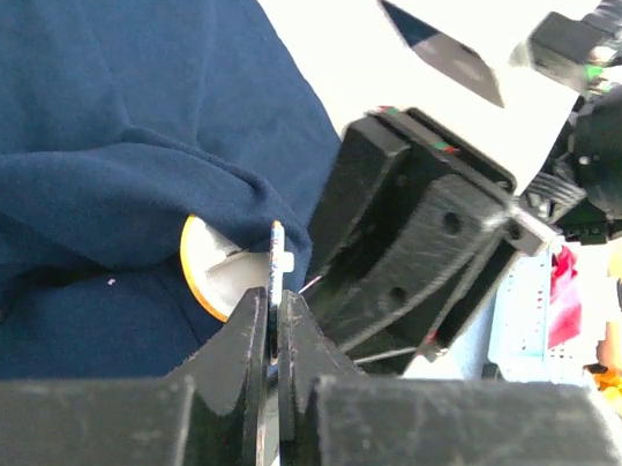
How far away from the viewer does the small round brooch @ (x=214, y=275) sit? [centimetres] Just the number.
15.4

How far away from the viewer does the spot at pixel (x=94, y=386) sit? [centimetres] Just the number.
3.3

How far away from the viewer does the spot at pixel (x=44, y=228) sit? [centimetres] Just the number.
18.3

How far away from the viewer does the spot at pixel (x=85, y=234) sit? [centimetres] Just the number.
18.2

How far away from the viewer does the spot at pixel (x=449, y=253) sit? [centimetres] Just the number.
16.6

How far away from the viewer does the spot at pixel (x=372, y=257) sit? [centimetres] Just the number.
19.9

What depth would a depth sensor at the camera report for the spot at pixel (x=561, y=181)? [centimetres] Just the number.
21.5

